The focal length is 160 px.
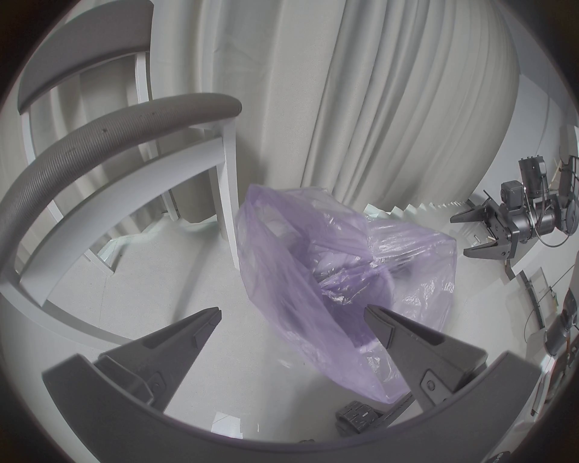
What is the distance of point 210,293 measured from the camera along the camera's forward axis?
41.0 centimetres

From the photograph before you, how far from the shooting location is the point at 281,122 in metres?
0.347

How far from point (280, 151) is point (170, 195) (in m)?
0.434

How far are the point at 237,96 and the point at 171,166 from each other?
0.237 m

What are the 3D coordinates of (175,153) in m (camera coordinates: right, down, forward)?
(-0.130, -0.090, 0.144)

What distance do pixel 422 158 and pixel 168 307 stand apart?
3.859 feet

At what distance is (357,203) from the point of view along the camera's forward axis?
68.4cm

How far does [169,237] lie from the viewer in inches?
20.01

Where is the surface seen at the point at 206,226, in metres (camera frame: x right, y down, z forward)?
(-0.323, -0.020, 0.573)

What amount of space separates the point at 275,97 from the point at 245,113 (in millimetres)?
86

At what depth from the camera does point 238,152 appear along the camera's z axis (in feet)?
1.176

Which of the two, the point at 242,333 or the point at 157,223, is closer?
the point at 242,333

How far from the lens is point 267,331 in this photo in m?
0.369

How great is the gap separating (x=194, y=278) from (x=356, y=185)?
62.0 cm

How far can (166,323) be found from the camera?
321 millimetres

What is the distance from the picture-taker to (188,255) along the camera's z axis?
47.6 cm

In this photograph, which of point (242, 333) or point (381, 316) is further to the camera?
point (242, 333)

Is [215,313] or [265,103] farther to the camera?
[265,103]

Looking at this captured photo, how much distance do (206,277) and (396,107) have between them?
0.847 metres

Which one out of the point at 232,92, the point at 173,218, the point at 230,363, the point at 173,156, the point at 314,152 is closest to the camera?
the point at 173,156

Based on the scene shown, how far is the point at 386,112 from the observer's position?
333 millimetres

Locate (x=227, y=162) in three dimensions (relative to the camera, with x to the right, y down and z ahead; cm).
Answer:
(-9.6, -11.0, 22.8)

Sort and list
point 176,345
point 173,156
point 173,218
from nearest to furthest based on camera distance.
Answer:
1. point 176,345
2. point 173,156
3. point 173,218
